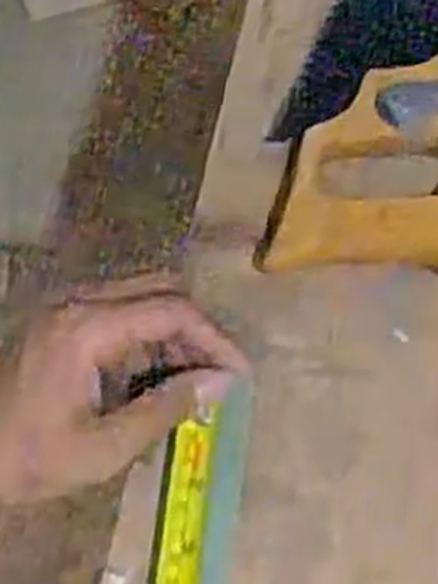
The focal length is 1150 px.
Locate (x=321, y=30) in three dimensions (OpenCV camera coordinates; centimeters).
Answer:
(5.4, -14.0, 60.4)

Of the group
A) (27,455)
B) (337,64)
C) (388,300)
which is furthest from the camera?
(337,64)

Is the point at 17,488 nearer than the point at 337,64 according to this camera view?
Yes

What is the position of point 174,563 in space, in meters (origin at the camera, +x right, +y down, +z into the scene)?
(-0.017, 0.110, 0.491)

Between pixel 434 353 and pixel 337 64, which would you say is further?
pixel 337 64

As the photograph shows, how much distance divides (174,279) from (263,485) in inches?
3.82

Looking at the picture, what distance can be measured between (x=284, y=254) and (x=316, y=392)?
0.214 ft

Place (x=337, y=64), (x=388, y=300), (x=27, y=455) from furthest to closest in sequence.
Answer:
1. (x=337, y=64)
2. (x=388, y=300)
3. (x=27, y=455)

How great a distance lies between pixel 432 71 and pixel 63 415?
23.6 centimetres

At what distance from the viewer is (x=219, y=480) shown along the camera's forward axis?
0.507 meters

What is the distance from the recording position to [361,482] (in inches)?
20.13

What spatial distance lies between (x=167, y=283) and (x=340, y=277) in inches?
3.36

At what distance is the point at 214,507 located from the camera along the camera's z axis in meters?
0.505

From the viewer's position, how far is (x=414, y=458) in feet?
1.680

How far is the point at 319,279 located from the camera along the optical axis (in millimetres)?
539

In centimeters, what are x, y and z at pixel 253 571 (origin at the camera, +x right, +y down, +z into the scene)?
(1.5, 11.6, 50.1)

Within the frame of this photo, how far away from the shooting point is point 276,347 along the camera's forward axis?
53.2 centimetres

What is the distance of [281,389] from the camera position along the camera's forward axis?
1.728ft

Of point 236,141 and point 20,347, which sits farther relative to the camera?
point 236,141

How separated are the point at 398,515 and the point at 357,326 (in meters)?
0.085

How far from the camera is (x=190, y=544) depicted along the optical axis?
0.494 metres

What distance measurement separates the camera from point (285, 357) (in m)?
0.531

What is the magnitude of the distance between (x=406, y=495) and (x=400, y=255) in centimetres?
10.9
